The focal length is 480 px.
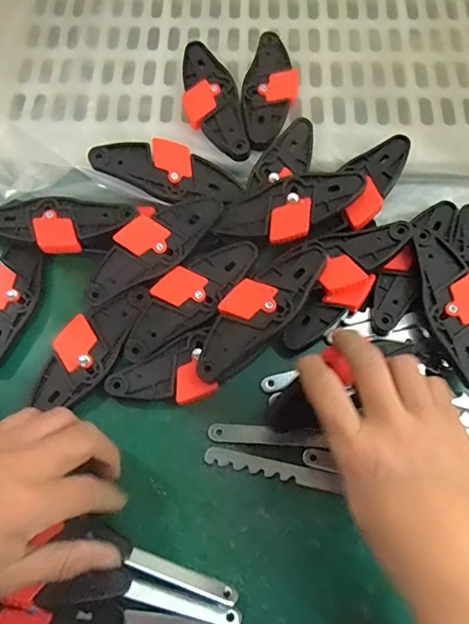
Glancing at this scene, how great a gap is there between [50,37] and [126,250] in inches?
9.72

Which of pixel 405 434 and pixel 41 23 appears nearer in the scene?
pixel 405 434

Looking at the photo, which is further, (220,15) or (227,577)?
(220,15)

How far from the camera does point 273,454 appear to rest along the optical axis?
342 mm

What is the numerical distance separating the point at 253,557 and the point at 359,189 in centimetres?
28.0

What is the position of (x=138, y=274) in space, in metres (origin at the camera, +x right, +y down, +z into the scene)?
(-0.074, -0.029, 0.373)

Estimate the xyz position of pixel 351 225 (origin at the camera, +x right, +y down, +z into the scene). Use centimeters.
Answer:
(9.1, -6.8, 37.5)

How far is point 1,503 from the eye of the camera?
24.5 centimetres

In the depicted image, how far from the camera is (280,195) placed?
1.235 feet

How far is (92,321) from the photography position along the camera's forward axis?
0.37 m

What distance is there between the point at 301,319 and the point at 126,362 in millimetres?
136

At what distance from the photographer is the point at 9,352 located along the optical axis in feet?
1.21

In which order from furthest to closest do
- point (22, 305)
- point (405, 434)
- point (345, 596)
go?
point (22, 305), point (345, 596), point (405, 434)

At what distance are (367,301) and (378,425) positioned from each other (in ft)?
0.46

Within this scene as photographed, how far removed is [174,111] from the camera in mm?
421

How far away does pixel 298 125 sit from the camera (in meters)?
0.40

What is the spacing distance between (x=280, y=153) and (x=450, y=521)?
290 millimetres

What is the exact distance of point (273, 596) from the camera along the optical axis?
31.3 centimetres

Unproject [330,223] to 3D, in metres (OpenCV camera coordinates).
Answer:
(0.075, -0.069, 0.373)

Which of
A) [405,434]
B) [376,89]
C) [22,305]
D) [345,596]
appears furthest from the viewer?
[376,89]

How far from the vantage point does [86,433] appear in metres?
0.29

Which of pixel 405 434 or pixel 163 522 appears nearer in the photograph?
pixel 405 434

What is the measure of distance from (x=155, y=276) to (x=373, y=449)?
0.20m
